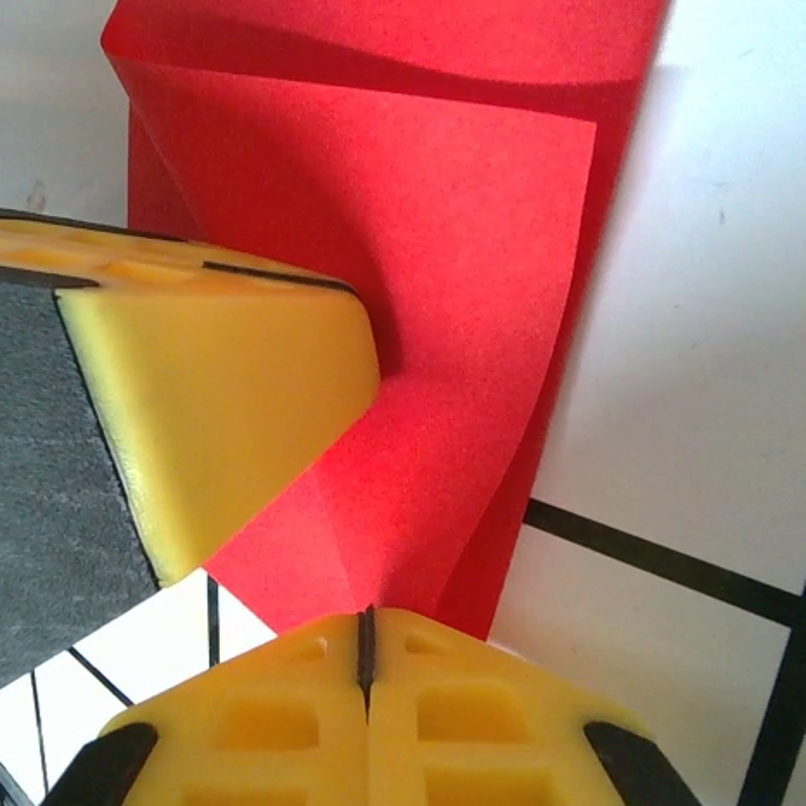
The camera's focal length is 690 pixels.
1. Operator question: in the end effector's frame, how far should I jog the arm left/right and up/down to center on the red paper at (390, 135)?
0.3 cm right, 6.3 cm up.
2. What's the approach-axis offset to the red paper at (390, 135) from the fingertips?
2.6 cm.
